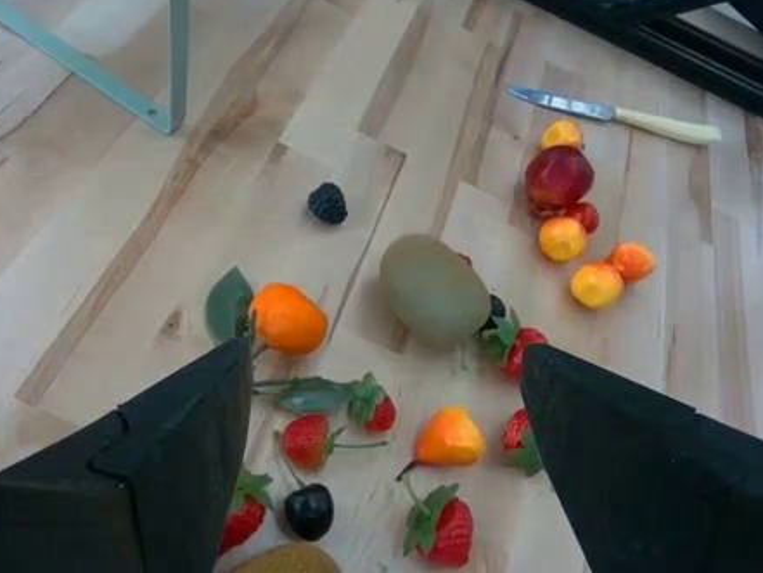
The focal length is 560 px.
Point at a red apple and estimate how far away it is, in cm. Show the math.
Location: (559, 168)
Endpoints: (527, 195), (587, 160)
Apparent size = √((587 - 527)² + (195 - 160)²) = 69 px
Physical size ≈ 4.9 cm
Distance = focal length · physical size / apparent size = 560 · 4.9 / 69 = 39.8 cm
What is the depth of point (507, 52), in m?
0.520
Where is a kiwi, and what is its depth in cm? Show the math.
Location: (435, 293)
Endpoints: (392, 242), (470, 335)
Apparent size = √((470 - 392)² + (335 - 242)²) = 121 px
Physical size ≈ 7.2 cm
Distance = focal length · physical size / apparent size = 560 · 7.2 / 121 = 33.3 cm
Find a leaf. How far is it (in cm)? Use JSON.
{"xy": [232, 293], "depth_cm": 32.1}
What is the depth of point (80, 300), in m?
0.301
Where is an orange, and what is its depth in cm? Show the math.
Location: (289, 315)
Endpoints: (259, 292), (315, 348)
Apparent size = √((315 - 259)² + (348 - 292)²) = 79 px
Physical size ≈ 4.1 cm
Distance = focal length · physical size / apparent size = 560 · 4.1 / 79 = 29.1 cm
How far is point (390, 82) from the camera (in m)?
0.454
